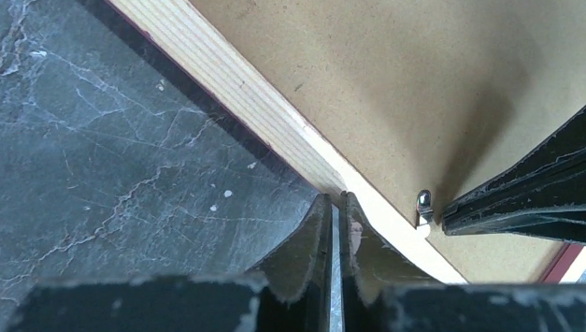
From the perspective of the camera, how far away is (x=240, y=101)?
0.13m

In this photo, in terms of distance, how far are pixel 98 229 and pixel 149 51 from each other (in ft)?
0.20

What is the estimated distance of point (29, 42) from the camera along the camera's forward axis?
0.12 metres

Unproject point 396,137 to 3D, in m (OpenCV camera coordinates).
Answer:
(0.043, -0.012, 0.164)

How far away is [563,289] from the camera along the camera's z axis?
3.1 centimetres

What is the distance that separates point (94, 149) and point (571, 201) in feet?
0.52

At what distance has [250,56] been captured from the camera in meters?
0.14

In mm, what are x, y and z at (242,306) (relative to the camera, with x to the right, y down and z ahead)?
(-4, 11, 33)

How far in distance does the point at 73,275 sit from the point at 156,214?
0.03 m

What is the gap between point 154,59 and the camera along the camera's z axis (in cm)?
13.5

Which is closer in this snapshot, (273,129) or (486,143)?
(273,129)

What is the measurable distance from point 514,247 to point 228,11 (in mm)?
190

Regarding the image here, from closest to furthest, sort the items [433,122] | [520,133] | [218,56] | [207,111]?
1. [218,56]
2. [207,111]
3. [433,122]
4. [520,133]

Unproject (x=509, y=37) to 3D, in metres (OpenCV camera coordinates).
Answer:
(0.099, -0.059, 0.172)

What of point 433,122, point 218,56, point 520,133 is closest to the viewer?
point 218,56

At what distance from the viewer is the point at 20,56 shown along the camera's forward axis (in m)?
0.12

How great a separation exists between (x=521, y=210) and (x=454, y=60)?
6.8 centimetres

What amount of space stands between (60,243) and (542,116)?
214 mm

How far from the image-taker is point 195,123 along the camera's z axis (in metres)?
0.14

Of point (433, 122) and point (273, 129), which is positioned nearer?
point (273, 129)

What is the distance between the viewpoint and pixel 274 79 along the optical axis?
0.14 m

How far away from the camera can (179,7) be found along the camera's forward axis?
0.391 ft

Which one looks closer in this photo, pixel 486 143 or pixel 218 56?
pixel 218 56
